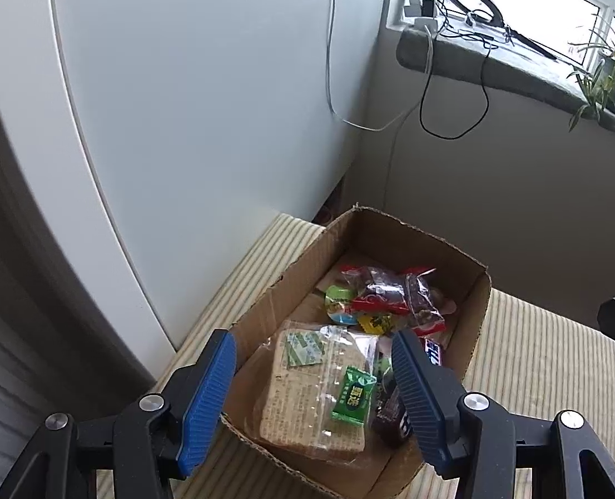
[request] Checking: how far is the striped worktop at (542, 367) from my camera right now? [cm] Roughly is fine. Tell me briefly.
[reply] I'd estimate 30cm.
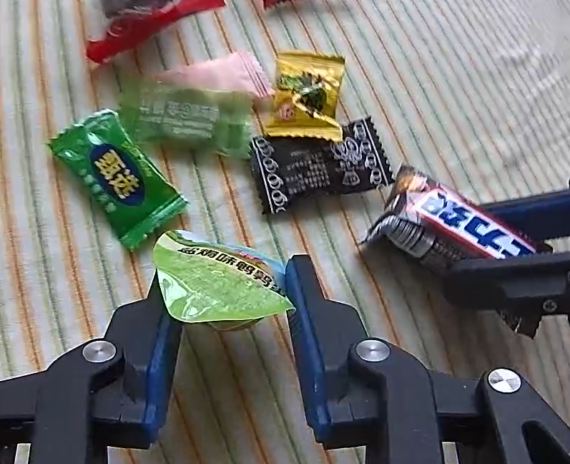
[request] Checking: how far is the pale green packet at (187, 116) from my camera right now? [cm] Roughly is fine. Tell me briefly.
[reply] I'd estimate 14cm.
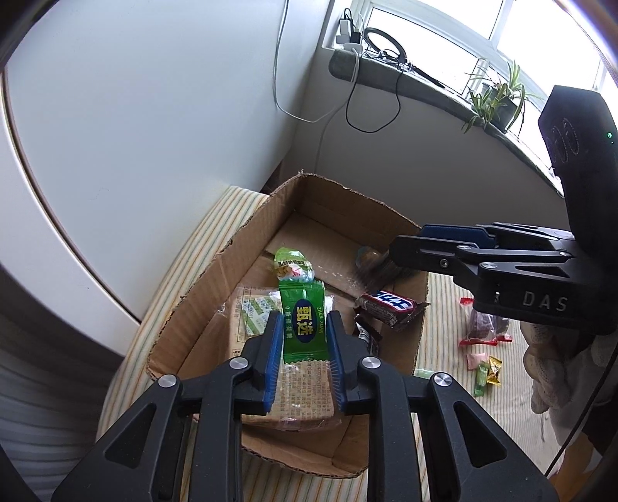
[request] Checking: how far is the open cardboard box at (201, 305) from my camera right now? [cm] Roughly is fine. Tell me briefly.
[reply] I'd estimate 17cm.
